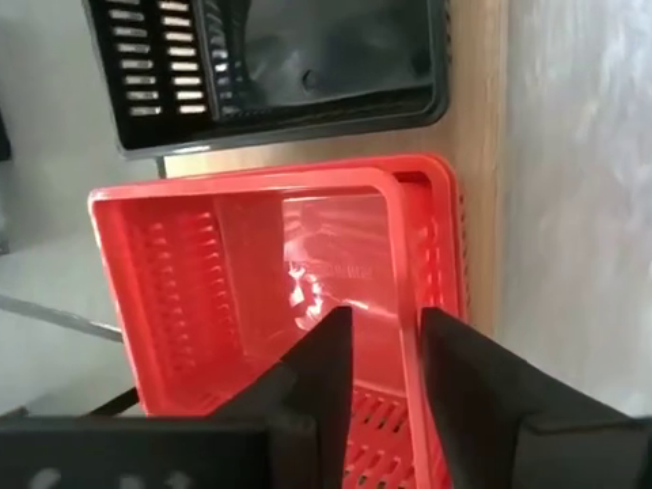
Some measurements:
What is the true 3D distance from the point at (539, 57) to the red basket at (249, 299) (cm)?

20

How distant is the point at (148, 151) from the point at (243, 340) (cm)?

13

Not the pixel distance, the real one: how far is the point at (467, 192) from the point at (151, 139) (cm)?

15

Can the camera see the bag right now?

no

